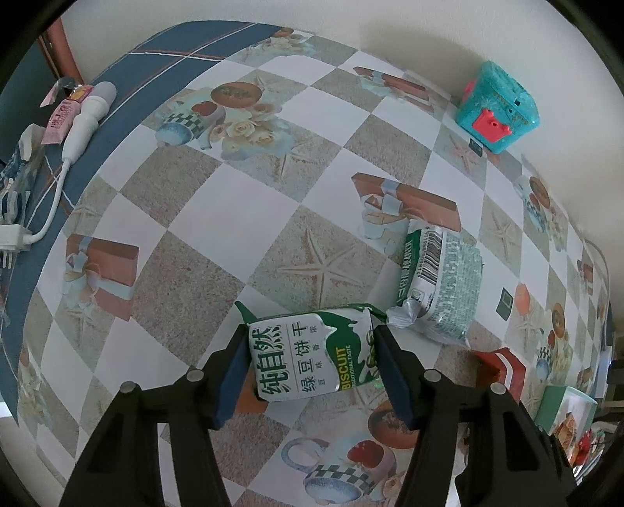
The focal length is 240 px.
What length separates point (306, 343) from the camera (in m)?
0.106

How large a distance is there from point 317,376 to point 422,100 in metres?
0.291

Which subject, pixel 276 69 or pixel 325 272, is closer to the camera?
pixel 325 272

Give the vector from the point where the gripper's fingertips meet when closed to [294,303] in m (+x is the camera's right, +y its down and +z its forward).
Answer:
(-0.009, -0.014, 0.007)

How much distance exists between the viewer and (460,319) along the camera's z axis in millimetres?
120

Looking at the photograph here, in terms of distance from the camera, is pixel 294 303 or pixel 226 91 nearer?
pixel 294 303

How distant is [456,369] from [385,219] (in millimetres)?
122

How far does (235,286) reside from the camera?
136 millimetres

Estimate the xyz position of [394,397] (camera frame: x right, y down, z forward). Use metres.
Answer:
(0.033, 0.052, 0.082)

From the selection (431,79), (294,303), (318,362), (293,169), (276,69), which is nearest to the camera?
(318,362)

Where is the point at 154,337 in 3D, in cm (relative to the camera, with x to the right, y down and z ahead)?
(-9.7, 4.3, 12.1)

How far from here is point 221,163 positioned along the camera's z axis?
6.03 inches

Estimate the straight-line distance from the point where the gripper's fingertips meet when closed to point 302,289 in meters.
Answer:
0.025

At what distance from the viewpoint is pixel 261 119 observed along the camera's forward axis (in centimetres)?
16.7

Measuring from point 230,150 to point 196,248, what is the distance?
79mm

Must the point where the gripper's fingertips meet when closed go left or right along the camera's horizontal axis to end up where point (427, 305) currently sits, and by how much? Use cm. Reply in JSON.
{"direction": "right", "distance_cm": 6.4}

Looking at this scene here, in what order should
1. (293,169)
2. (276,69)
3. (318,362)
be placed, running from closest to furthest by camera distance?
(318,362) < (293,169) < (276,69)

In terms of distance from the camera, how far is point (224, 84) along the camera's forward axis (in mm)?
175

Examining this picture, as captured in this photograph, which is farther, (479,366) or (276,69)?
(276,69)

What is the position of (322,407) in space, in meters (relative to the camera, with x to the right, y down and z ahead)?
(0.007, 0.083, 0.125)

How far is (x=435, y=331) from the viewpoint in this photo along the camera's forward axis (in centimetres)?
12.9

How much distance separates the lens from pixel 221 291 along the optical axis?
0.439 ft

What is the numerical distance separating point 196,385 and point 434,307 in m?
0.121

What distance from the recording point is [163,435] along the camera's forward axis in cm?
10.6

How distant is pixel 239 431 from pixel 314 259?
0.117m

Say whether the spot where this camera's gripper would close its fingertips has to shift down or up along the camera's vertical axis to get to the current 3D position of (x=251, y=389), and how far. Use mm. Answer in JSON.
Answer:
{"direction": "down", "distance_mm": 35}

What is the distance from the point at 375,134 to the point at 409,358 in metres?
0.177
